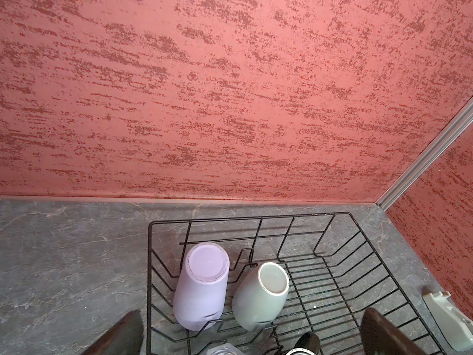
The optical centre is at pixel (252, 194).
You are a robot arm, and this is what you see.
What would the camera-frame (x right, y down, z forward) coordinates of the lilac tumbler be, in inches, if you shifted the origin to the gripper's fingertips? -2.4, 2.2, 7.2
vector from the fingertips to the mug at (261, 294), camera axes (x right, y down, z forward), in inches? 0.6, 3.4, 9.1
